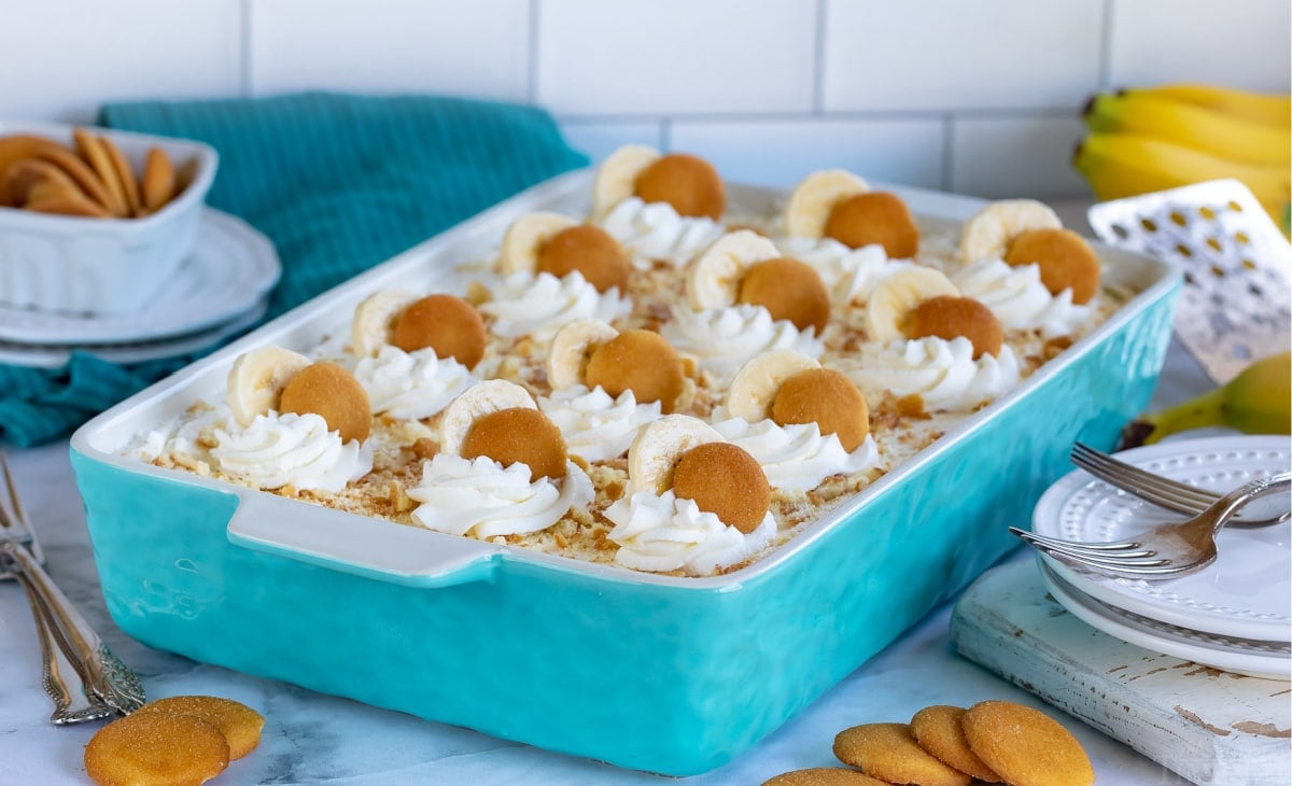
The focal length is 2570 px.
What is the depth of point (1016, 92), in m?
1.413
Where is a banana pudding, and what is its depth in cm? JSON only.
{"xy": [654, 373], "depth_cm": 99.1}
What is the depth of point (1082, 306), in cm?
111.0
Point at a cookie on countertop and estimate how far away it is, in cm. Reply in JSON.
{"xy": [218, 716], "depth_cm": 87.9}
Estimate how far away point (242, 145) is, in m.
1.289
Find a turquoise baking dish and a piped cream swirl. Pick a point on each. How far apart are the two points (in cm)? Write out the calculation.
Turquoise baking dish: at (560, 606), depth ≈ 83.3 cm
Piped cream swirl: at (492, 496), depth ≈ 89.9 cm
Offset across the image ≈ 4.2 cm
Depth offset = 89.9 − 83.3 = 6.6 cm
Distance = √(offset across the image² + depth offset²) = √(4.2² + 6.6²) = 7.8 cm
